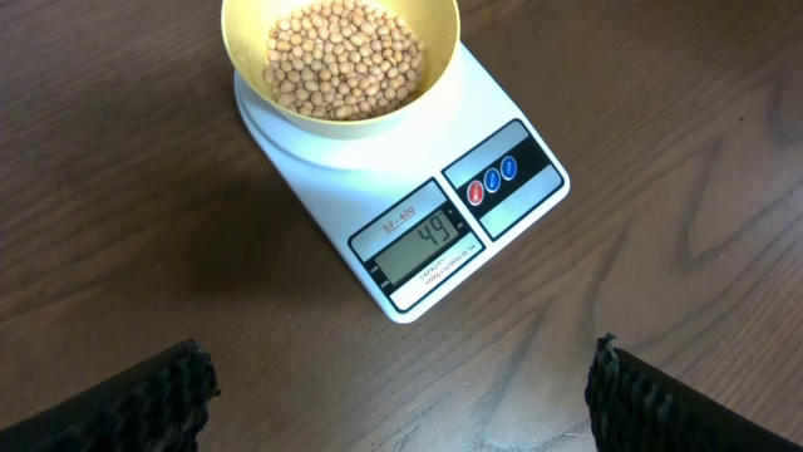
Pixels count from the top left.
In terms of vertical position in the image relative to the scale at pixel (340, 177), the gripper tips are further down.
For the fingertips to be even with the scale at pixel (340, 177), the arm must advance 16 cm.
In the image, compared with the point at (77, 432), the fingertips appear higher.
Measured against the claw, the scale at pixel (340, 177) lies left.
